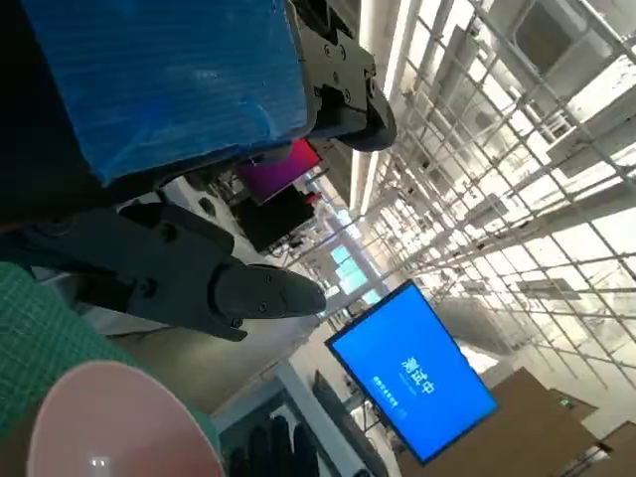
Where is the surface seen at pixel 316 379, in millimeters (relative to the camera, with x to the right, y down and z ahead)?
(-1, 417, 1174)

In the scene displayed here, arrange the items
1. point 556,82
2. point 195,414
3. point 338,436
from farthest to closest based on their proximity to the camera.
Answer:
point 556,82 > point 338,436 > point 195,414

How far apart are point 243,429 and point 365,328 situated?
42.4cm

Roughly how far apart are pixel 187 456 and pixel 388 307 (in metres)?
0.830

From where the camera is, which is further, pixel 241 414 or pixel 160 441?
pixel 241 414

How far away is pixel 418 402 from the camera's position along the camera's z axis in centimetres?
111.8

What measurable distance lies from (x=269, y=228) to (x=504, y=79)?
2.621m

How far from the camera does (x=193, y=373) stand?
1.624 m

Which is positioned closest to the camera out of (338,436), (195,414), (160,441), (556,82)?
(160,441)

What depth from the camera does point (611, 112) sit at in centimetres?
258.2

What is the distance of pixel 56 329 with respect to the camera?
1.348 ft

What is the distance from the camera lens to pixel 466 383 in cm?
113.6

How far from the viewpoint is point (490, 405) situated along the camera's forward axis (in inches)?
45.07

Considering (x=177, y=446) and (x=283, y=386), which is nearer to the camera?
(x=177, y=446)

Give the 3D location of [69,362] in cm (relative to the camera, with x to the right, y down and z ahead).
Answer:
(-25.6, 12.5, 39.9)

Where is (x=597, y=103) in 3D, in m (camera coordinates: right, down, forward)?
(1.938, -0.946, 2.661)

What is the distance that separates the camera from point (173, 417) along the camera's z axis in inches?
13.80

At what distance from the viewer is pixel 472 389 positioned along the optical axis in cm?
113.9

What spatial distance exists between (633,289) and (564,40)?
7.395 feet

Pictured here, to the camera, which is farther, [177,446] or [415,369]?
[415,369]

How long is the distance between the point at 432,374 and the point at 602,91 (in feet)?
8.356

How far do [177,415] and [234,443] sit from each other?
30.77 inches

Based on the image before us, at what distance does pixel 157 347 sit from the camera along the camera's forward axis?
1.591 meters
